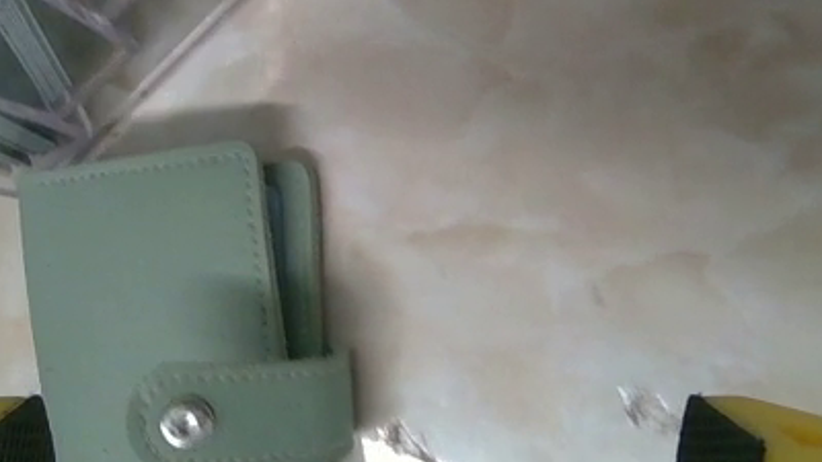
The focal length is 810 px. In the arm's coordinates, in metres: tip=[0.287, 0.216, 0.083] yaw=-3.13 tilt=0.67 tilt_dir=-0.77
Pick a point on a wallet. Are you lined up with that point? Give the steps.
Wallet: pixel (194, 385)
Going straight down, the gripper lands at: (550, 313)
Error right in the image ≈ -0.058 m
Error up in the image ≈ -0.012 m
Image right, in the arm's axes = (cos(yaw), sin(yaw)) = (cos(-3.13), sin(-3.13)) = (-1.000, -0.012)
Image up, in the arm's axes = (-sin(yaw), cos(yaw)) = (0.012, -1.000)
Move = error right × image right + error up × image up = -0.058 × (-1.000, -0.012) + (-0.012) × (0.012, -1.000) = (0.058, 0.013) m
Target = tip + move = (0.287, 0.216) + (0.058, 0.013) = (0.345, 0.229) m
Length of the move = √(0.058² + 0.013²) = 0.059 m
Lined up (within 0.02 m)? 0.059 ≥ 0.02, so no
